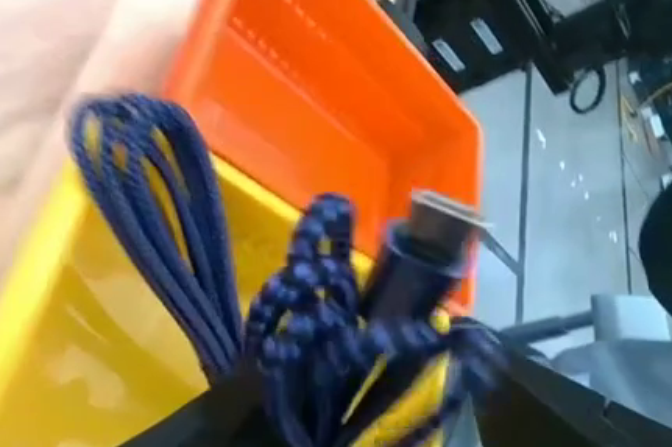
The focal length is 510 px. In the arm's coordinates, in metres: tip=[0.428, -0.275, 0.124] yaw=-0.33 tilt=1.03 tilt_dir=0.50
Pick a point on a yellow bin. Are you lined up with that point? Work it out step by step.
Yellow bin: at (42, 380)
Where the gripper would land, going straight down: (133, 399)
Gap right in the image ≈ -0.030 m
Gap up in the image ≈ 0.004 m
Image right, in the arm's axes = (cos(yaw), sin(yaw)) = (cos(-0.33), sin(-0.33)) = (0.946, -0.324)
Image up, in the arm's axes = (-sin(yaw), cos(yaw)) = (0.324, 0.946)
Move = gap right × image right + gap up × image up = -0.030 × (0.946, -0.324) + 0.004 × (0.324, 0.946) = (-0.027, 0.014) m
Target = tip + move = (0.428, -0.275) + (-0.027, 0.014) = (0.401, -0.261) m
Length of the move = √((-0.027)² + 0.014²) = 0.030 m
Lined up (within 0.02 m)? 0.030 ≥ 0.02, so no
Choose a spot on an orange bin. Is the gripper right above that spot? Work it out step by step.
Orange bin: at (337, 86)
Where the gripper would land, going straight down: (133, 399)
Gap right in the image ≈ 0.063 m
Gap up in the image ≈ 0.155 m
Image right, in the arm's axes = (cos(yaw), sin(yaw)) = (cos(-0.33), sin(-0.33)) = (0.946, -0.324)
Image up, in the arm's axes = (-sin(yaw), cos(yaw)) = (0.324, 0.946)
Move = gap right × image right + gap up × image up = 0.063 × (0.946, -0.324) + 0.155 × (0.324, 0.946) = (0.110, 0.126) m
Target = tip + move = (0.428, -0.275) + (0.110, 0.126) = (0.538, -0.149) m
Length of the move = √(0.110² + 0.126²) = 0.167 m
Lined up (within 0.02 m)? 0.167 ≥ 0.02, so no
